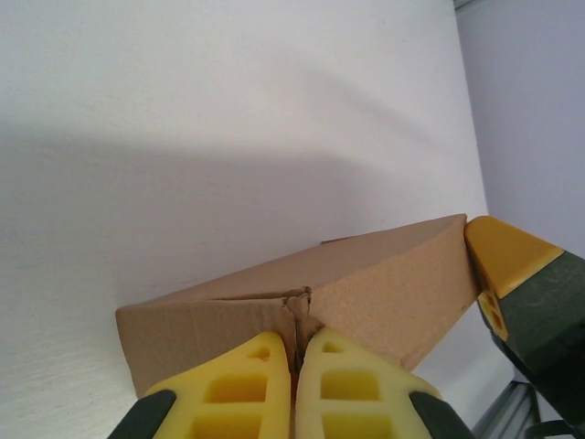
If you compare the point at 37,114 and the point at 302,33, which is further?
the point at 302,33

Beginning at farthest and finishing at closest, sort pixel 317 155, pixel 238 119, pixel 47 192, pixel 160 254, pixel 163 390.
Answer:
1. pixel 317 155
2. pixel 238 119
3. pixel 160 254
4. pixel 47 192
5. pixel 163 390

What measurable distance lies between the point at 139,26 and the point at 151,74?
0.02 meters

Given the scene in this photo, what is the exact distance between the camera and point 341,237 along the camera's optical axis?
0.26m

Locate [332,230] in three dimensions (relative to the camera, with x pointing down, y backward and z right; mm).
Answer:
(8, -249, 30)

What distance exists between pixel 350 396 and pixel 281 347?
18 mm

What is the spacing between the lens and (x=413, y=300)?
136 millimetres

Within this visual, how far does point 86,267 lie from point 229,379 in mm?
94

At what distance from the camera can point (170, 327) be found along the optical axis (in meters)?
0.12

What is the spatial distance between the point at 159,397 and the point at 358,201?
0.764 ft

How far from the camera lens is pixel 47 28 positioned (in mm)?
136

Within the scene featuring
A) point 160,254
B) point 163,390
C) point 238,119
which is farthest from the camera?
point 238,119

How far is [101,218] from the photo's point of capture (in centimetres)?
14.2

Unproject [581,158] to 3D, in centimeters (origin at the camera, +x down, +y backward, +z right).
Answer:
(-9.5, -55.3, 45.7)

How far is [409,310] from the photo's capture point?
131 millimetres

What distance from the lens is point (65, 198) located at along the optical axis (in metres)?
0.13

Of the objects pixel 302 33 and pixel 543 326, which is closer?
pixel 543 326

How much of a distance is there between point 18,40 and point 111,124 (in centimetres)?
4.0

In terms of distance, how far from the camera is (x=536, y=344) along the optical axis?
0.17 m

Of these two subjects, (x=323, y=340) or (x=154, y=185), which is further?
(x=154, y=185)

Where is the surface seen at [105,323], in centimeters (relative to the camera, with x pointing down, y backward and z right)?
(4.0, -13.8, -7.1)

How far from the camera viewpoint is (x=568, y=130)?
1.849 feet

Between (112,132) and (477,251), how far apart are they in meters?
0.19
